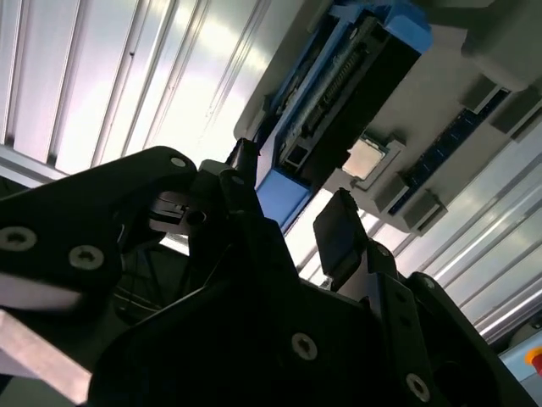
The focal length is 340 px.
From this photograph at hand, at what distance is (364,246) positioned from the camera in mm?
119

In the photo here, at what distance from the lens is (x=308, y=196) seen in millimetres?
149

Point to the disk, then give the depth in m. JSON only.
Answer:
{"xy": [339, 94], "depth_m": 0.132}

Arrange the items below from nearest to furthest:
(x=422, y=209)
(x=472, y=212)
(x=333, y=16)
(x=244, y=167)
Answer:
(x=244, y=167)
(x=333, y=16)
(x=422, y=209)
(x=472, y=212)

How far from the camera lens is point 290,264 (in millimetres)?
82

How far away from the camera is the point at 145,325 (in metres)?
0.06

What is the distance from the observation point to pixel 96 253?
6.5cm

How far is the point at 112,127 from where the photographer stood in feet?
1.01

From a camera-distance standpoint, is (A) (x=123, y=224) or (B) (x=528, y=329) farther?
(B) (x=528, y=329)

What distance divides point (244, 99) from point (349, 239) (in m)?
0.20

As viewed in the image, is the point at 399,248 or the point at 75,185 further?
the point at 399,248

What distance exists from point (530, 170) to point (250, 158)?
304 mm

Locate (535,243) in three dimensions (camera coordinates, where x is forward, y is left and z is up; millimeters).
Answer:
(354, -284, -45)

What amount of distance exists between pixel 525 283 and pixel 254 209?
42.1 centimetres

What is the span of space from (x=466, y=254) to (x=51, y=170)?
1.453 feet

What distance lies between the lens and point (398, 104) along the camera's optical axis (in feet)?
0.90

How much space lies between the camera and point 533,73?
13.2 centimetres

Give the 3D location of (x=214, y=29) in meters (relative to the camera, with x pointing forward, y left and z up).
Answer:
(0.261, 0.043, 0.135)
